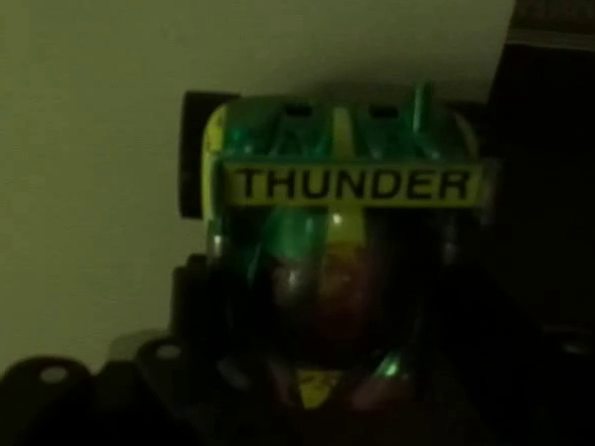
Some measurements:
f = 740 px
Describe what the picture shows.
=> A dimly lit close-up shows a green and yellow toy car with the word THUNDER on it, against a pale surface with dark areas around it and dark gripper parts at the lower edge.
What is the distance between the camera and the point at <184, 240> (cm)?
=> It's 20.9 centimeters away.
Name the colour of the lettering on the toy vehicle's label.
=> The lettering is black.
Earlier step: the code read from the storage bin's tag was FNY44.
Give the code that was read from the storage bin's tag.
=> FNY44
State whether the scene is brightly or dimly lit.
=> Dimly lit
If you stretched a string from the point at <340, 366> straight to the small green car at pixel <351, 184>, how long would it be (cm)?
=> 4.0 centimeters or so.
